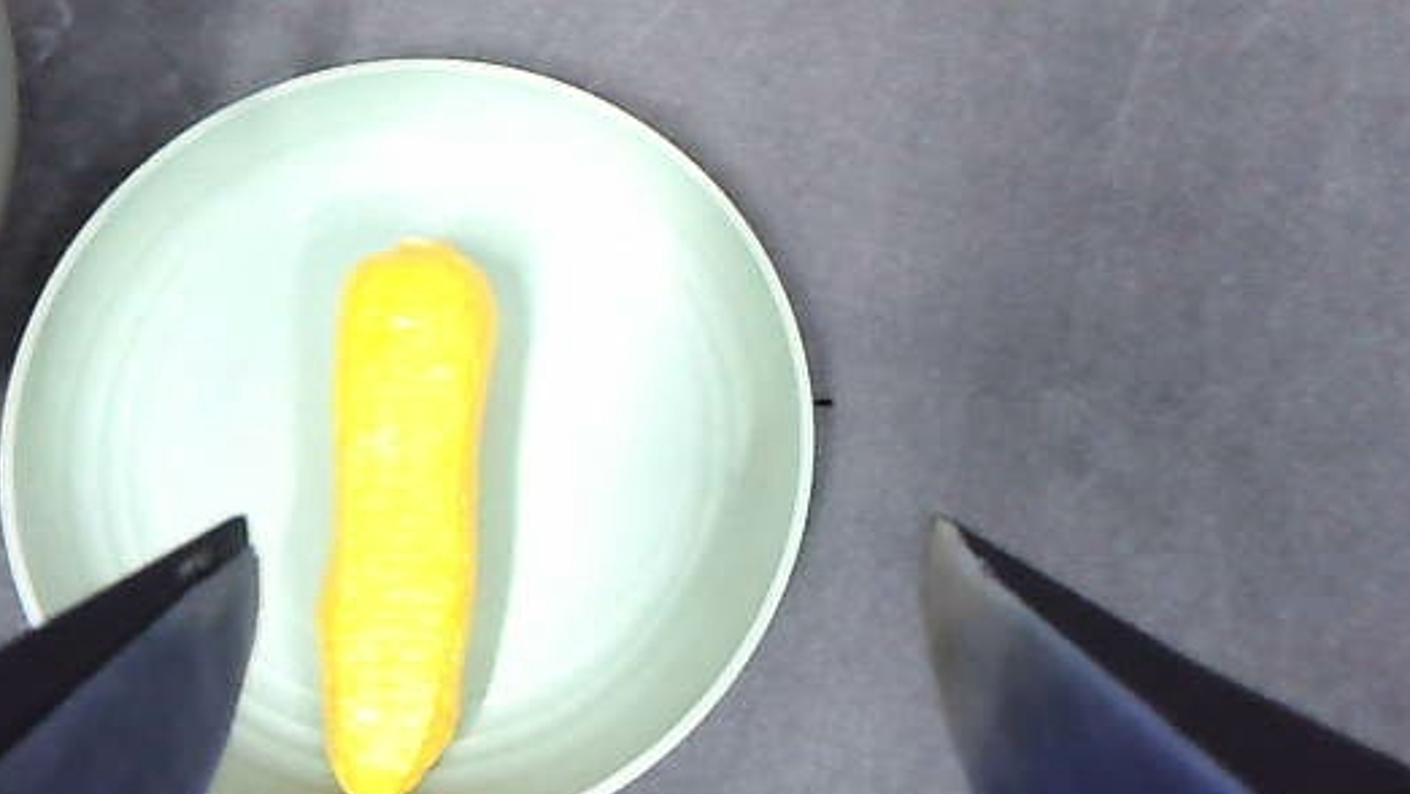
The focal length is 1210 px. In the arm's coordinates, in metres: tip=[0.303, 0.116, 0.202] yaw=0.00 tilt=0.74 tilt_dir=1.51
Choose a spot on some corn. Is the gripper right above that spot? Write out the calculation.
Corn: at (403, 517)
Spot straight below the gripper: (543, 682)
Gap right in the picture ≈ -0.034 m
Gap up in the picture ≈ 0.034 m
Picture right, in the arm's axes = (cos(yaw), sin(yaw)) = (cos(0.00), sin(0.00)) = (1.000, 0.000)
Picture up, in the arm's axes = (-sin(yaw), cos(yaw)) = (0.000, 1.000)
Move = gap right × picture right + gap up × picture up = -0.034 × (1.000, 0.000) + 0.034 × (0.000, 1.000) = (-0.034, 0.034) m
Goal = tip + move = (0.303, 0.116) + (-0.034, 0.034) = (0.269, 0.150) m
Distance to move = √((-0.034)² + 0.034²) = 0.048 m
Lined up (within 0.02 m)? 0.048 ≥ 0.02, so no
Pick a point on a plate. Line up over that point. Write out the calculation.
Plate: at (655, 452)
Spot straight below the gripper: (543, 682)
Gap right in the picture ≈ 0.028 m
Gap up in the picture ≈ 0.059 m
Picture right, in the arm's axes = (cos(yaw), sin(yaw)) = (cos(0.00), sin(0.00)) = (1.000, 0.000)
Picture up, in the arm's axes = (-sin(yaw), cos(yaw)) = (0.000, 1.000)
Move = gap right × picture right + gap up × picture up = 0.028 × (1.000, 0.000) + 0.059 × (0.000, 1.000) = (0.028, 0.059) m
Goal = tip + move = (0.303, 0.116) + (0.028, 0.059) = (0.331, 0.175) m
Distance to move = √(0.028² + 0.059²) = 0.065 m
Lined up already (within 0.02 m)? 0.065 ≥ 0.02, so no
